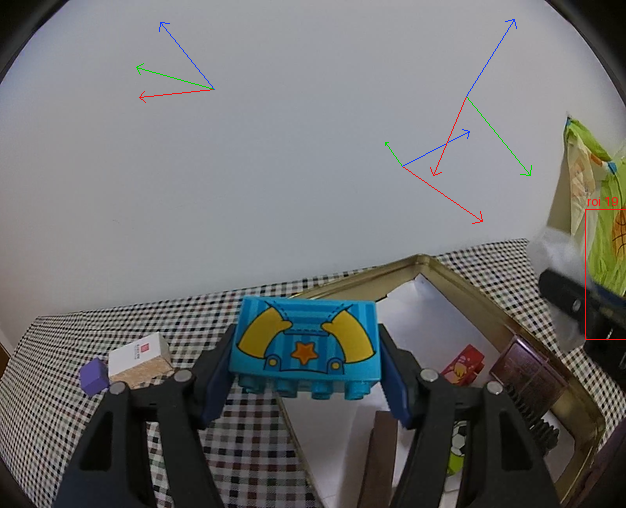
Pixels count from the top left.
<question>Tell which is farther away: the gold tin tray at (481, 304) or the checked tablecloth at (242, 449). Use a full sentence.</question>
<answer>Between the gold tin tray at (481, 304) and the checked tablecloth at (242, 449), the greater distance from the camera belongs to the gold tin tray.</answer>
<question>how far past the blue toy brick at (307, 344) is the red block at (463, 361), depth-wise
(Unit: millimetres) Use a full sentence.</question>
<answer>The red block at (463, 361) sits deeper in the scene than the blue toy brick at (307, 344), by 45 mm.</answer>
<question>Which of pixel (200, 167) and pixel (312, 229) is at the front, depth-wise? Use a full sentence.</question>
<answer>Of the two, pixel (200, 167) and pixel (312, 229), the one nearest the camera is pixel (200, 167).</answer>
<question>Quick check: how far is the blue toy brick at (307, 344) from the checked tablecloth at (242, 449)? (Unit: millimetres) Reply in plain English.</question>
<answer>Straight-line distance, the blue toy brick at (307, 344) to the checked tablecloth at (242, 449): 127 mm.</answer>
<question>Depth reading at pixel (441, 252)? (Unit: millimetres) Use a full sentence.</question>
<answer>Relative to the camera, pixel (441, 252) sits at a depth of 324 mm.</answer>
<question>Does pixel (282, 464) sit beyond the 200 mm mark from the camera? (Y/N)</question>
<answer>N</answer>
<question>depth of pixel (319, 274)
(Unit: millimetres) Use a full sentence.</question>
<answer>The distance between the lens and pixel (319, 274) is 320 mm.</answer>
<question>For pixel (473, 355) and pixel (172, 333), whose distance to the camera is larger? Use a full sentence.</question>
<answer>In this photo, of pixel (473, 355) and pixel (172, 333), the more distant one is pixel (172, 333).</answer>
